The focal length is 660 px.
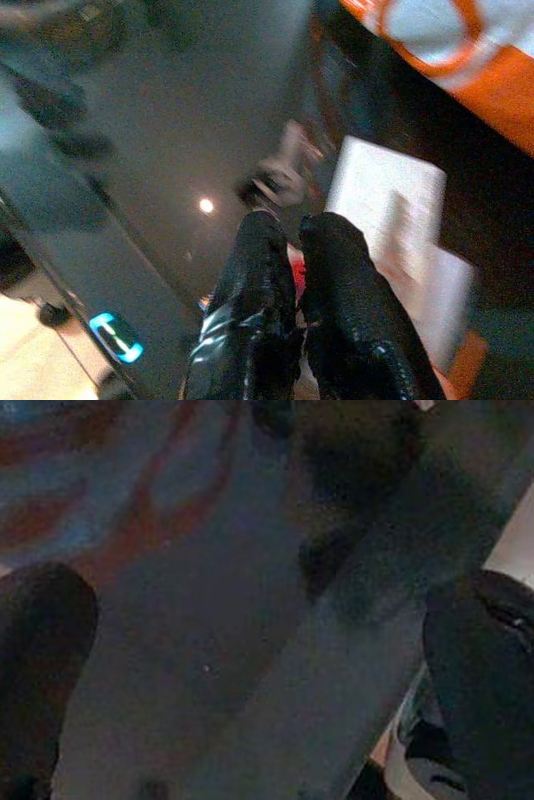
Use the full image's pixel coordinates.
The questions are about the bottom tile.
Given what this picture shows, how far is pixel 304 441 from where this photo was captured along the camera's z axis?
0.788 feet

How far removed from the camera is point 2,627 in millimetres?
74

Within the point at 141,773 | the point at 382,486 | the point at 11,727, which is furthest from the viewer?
the point at 382,486

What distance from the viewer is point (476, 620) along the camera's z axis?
89 millimetres

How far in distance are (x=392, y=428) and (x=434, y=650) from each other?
0.16 m

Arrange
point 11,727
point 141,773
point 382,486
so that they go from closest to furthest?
point 11,727
point 141,773
point 382,486

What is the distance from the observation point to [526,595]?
8.8cm

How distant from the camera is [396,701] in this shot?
0.22 metres

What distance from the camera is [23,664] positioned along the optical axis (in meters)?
0.07

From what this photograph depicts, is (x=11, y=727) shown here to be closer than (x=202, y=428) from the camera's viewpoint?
Yes

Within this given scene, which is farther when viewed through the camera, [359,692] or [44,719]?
[359,692]

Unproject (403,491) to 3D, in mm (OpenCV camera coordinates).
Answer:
(49, -39, 239)

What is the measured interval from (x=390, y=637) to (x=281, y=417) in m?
0.09

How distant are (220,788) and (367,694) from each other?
5.5 centimetres

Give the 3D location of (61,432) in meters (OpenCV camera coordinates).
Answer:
(-0.077, -0.063, 0.236)

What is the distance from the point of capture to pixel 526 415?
25.7 cm

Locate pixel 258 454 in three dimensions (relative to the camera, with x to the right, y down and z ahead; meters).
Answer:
(-0.003, -0.053, 0.237)

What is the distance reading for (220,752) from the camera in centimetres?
20.2

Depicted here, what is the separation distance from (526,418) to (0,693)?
0.792 feet

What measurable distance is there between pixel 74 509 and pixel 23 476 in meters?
0.02

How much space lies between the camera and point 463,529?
23.8cm

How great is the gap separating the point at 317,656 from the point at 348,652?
10 millimetres

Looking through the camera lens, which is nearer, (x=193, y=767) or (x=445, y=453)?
(x=193, y=767)
